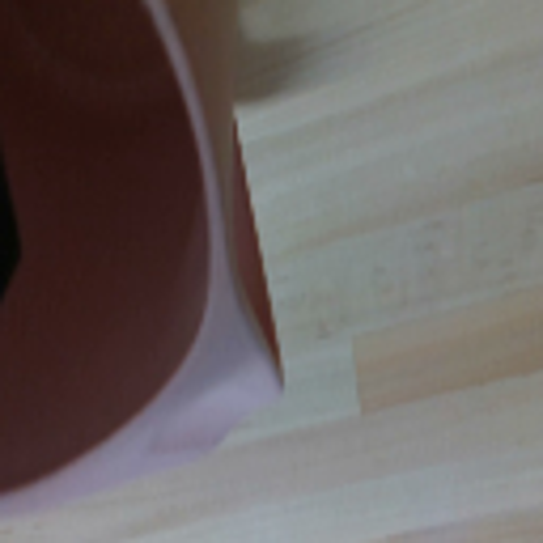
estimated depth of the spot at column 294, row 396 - 233 mm.
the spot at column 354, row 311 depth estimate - 215 mm.
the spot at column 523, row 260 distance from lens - 207 mm.
